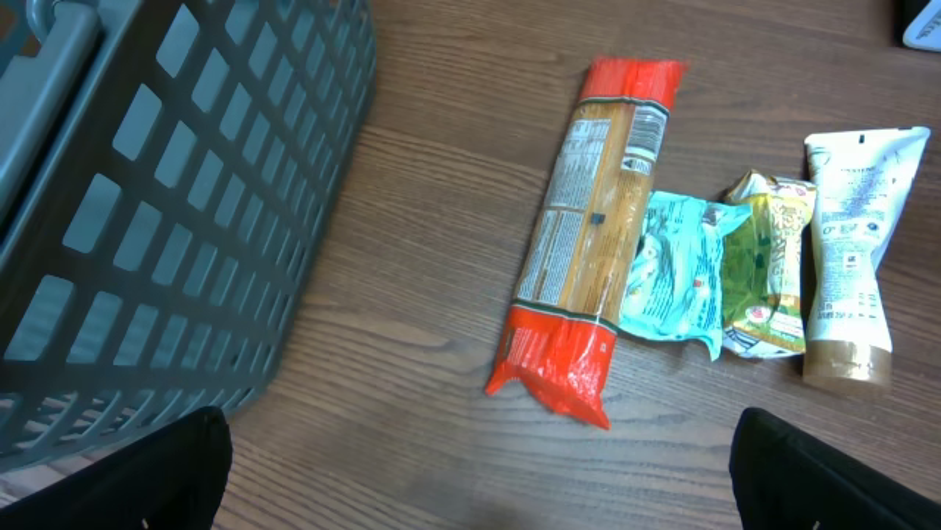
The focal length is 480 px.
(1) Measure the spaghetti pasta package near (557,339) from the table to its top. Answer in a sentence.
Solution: It stands 4.8 cm high.
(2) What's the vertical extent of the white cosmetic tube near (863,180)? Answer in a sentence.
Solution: I'd say 5.1 cm.
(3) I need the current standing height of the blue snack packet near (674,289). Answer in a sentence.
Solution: Its top is 4.6 cm up.
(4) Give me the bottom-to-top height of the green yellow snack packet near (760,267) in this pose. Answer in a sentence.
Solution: Its top is 5.5 cm up.
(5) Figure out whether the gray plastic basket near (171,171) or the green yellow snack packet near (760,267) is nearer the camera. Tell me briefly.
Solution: Looks like the gray plastic basket.
